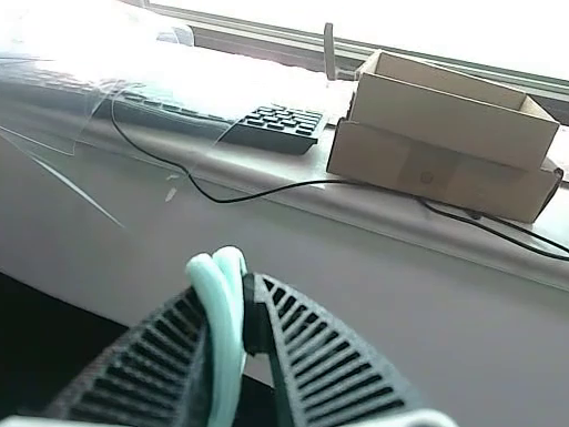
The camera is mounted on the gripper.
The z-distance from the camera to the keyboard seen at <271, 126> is twenty inches.
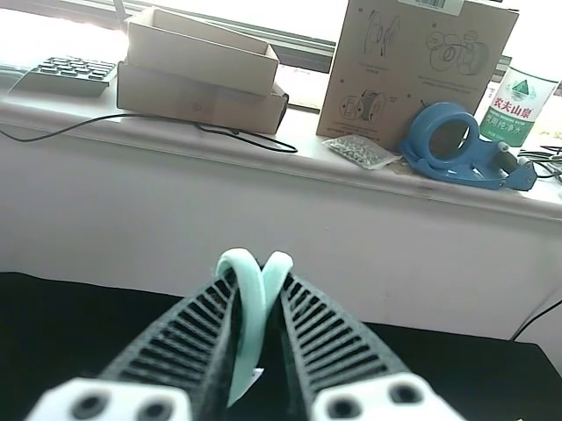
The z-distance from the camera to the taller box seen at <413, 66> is nineteen inches.
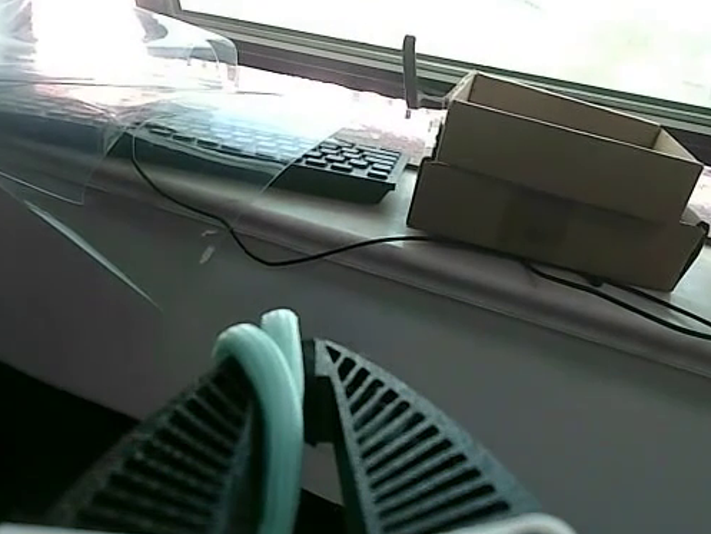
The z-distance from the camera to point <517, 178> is seventeen inches.
